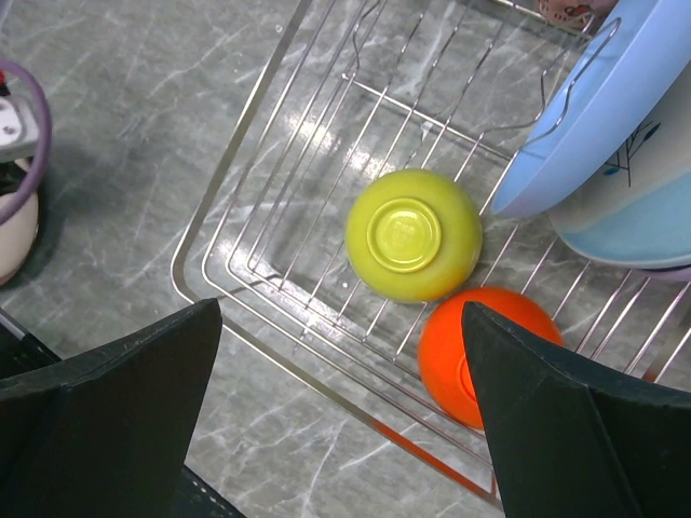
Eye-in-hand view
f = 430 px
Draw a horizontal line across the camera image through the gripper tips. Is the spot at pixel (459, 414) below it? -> Yes.
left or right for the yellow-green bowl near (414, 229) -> Should be right.
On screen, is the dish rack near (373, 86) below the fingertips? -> No.
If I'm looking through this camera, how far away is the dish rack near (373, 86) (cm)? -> Somewhere near 38.9 cm.
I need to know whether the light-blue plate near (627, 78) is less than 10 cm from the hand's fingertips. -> No
